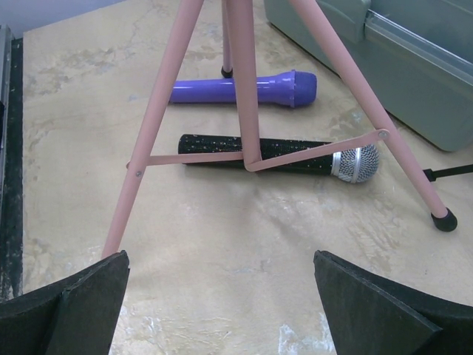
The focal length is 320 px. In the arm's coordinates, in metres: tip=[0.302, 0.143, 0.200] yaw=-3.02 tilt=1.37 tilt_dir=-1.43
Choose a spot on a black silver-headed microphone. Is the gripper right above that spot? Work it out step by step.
Black silver-headed microphone: pixel (352, 164)
Going straight down, the gripper lands at: (245, 338)
Gap right in the picture ≈ 0.126 m
Gap up in the picture ≈ 0.161 m
Picture right, in the arm's axes = (cos(yaw), sin(yaw)) = (cos(-3.02), sin(-3.02)) = (-0.993, -0.121)
Picture up, in the arm's axes = (-sin(yaw), cos(yaw)) = (0.121, -0.993)
Move = gap right * picture right + gap up * picture up = 0.126 * (-0.993, -0.121) + 0.161 * (0.121, -0.993) = (-0.106, -0.175) m
Goal = tip + move = (0.302, 0.143) + (-0.106, -0.175) = (0.196, -0.032) m
Distance to move = sqrt((-0.106)^2 + (-0.175)^2) = 0.205 m
Lined up (within 0.02 m)? 0.205 >= 0.02, so no
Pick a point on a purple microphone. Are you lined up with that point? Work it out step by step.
Purple microphone: pixel (286, 89)
Going straight down, the gripper lands at: (245, 338)
Gap right in the picture ≈ 0.072 m
Gap up in the picture ≈ 0.296 m
Picture right, in the arm's axes = (cos(yaw), sin(yaw)) = (cos(-3.02), sin(-3.02)) = (-0.993, -0.121)
Picture up, in the arm's axes = (-sin(yaw), cos(yaw)) = (0.121, -0.993)
Move = gap right * picture right + gap up * picture up = 0.072 * (-0.993, -0.121) + 0.296 * (0.121, -0.993) = (-0.036, -0.303) m
Goal = tip + move = (0.302, 0.143) + (-0.036, -0.303) = (0.266, -0.160) m
Distance to move = sqrt((-0.036)^2 + (-0.303)^2) = 0.305 m
Lined up (within 0.02 m)? 0.305 >= 0.02, so no
